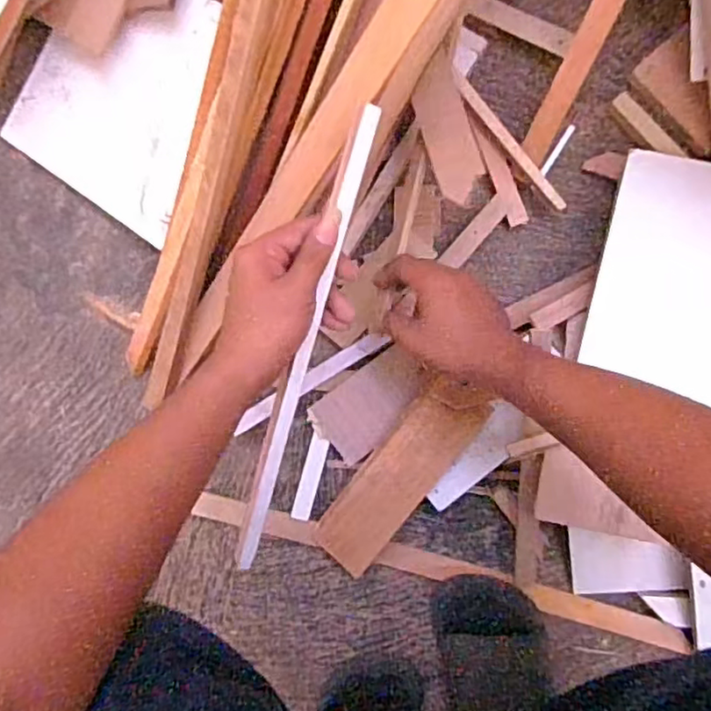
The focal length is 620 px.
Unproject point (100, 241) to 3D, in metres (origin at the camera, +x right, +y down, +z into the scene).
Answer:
(-0.290, -0.129, 0.709)

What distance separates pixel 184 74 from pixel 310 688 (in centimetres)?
67.1

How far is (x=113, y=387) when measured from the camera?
2.362 feet

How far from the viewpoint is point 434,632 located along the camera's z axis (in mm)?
681

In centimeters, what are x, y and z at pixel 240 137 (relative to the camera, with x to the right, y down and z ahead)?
(-8.5, -16.2, 46.3)

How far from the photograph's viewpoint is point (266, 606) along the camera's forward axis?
0.70 metres

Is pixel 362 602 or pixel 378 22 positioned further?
pixel 362 602

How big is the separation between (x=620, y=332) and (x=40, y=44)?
2.257 ft

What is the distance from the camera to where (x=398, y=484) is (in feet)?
2.18

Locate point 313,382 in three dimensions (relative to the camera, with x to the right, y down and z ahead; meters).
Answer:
(-0.045, 0.029, 0.677)

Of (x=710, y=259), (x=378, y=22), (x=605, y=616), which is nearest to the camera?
(x=378, y=22)

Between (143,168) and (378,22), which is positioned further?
(143,168)

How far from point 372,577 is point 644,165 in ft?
1.69

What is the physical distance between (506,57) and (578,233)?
0.20 m

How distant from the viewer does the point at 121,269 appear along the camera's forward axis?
2.324 feet

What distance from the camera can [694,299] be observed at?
0.59 meters

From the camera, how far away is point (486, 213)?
666mm

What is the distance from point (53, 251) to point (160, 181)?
15.8 cm

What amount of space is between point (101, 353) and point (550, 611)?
0.57 metres

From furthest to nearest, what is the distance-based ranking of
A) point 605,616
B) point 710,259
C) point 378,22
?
1. point 605,616
2. point 710,259
3. point 378,22

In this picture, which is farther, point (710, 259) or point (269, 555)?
point (269, 555)

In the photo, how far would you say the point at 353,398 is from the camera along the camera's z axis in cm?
67.3

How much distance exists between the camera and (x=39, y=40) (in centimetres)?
68.8
